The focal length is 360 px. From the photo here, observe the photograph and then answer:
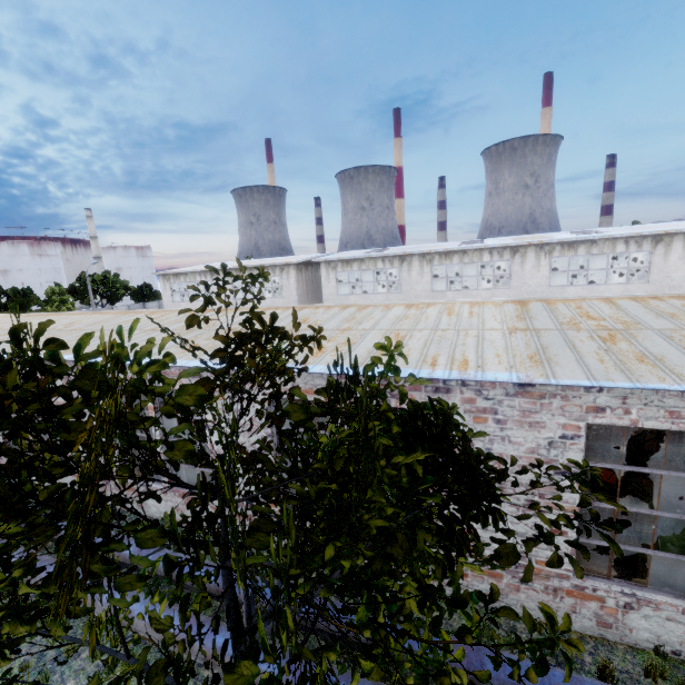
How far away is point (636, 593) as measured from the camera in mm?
6354

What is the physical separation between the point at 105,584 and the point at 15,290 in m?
58.8

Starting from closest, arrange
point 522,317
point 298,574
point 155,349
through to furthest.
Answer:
1. point 298,574
2. point 522,317
3. point 155,349

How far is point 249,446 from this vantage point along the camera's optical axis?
882 centimetres

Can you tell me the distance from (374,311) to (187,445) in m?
9.46

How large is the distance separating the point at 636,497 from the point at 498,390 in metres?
7.77

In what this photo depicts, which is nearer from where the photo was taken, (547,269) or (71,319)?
(71,319)

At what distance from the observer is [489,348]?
7.64 m

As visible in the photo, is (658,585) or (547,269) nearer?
(658,585)

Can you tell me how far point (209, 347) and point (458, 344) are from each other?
6.67 meters

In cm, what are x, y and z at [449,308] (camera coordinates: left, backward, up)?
(-337, -1127, 106)

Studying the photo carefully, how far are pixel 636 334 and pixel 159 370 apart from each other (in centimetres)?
896

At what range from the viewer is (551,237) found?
2616cm

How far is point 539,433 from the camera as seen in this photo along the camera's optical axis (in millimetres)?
6331

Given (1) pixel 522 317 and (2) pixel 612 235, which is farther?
(2) pixel 612 235

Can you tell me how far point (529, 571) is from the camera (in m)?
1.98

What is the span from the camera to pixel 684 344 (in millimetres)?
6809

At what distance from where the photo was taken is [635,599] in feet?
20.8

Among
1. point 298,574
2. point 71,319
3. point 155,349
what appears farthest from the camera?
point 71,319

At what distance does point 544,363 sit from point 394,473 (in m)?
5.70

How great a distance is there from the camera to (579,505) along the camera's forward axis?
7.62 feet

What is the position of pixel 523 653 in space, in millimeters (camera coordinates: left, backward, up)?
(-832, -1635, -1432)

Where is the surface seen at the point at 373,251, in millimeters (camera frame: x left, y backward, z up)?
(-2865, -33756, 8548)
